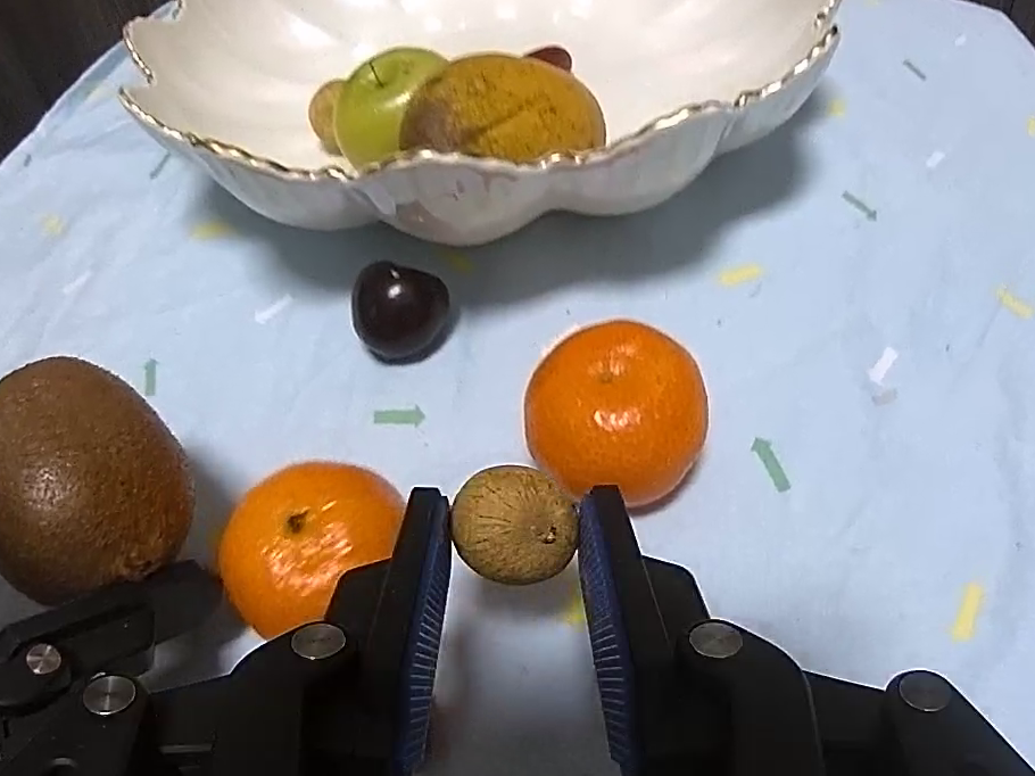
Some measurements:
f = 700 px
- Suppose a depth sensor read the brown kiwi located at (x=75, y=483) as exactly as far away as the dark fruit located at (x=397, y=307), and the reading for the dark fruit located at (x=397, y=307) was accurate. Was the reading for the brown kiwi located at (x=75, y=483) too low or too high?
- too high
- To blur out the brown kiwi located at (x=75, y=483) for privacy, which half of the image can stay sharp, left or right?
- right
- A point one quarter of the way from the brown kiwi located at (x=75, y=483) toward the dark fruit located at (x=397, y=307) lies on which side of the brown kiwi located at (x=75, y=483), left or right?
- right
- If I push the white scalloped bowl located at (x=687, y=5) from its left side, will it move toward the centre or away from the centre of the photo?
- away from the centre
